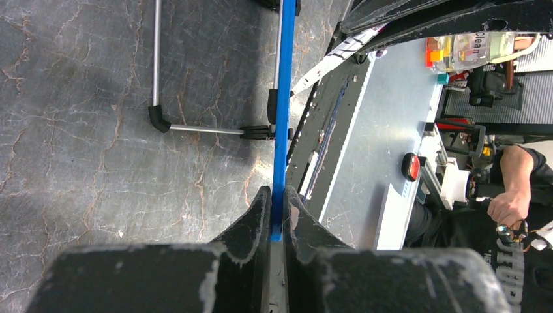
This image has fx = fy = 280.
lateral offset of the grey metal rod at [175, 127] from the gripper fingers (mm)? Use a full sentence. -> The side offset from the fingertips to the grey metal rod at [175, 127] works out to 95 mm to the left.
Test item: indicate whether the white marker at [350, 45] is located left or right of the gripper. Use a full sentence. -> The white marker at [350, 45] is positioned to the gripper's right.
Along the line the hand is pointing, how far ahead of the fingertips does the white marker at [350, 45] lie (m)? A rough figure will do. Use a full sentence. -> For the fingertips to be even with the white marker at [350, 45], the arm must advance 0.09 m.
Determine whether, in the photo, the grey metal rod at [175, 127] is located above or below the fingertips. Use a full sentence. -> The grey metal rod at [175, 127] appears above the fingertips in the photo.
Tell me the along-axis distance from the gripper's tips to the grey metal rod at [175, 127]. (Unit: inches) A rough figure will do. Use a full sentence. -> The axial distance from the jaws to the grey metal rod at [175, 127] is 4 in.
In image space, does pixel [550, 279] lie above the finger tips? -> No.
